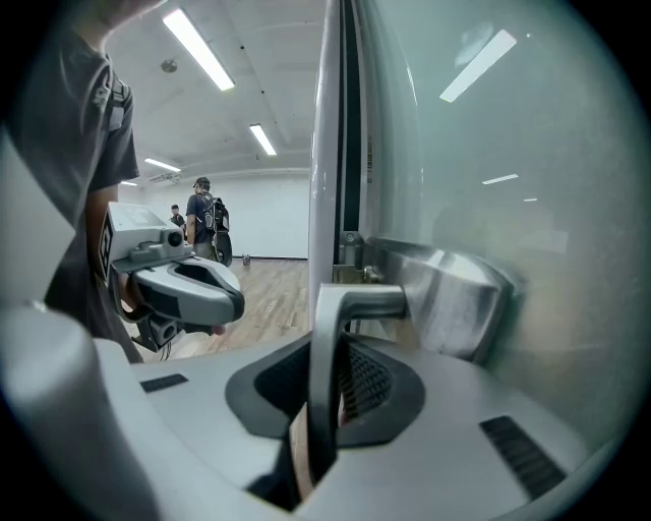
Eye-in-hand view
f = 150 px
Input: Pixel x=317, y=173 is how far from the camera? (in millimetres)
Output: 198
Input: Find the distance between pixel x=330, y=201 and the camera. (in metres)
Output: 0.201
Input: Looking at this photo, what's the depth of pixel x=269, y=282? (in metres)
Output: 3.120
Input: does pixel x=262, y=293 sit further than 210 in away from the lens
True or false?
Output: False
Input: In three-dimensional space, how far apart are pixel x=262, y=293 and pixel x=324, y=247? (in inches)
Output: 108.6
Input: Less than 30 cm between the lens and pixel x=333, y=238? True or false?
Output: True
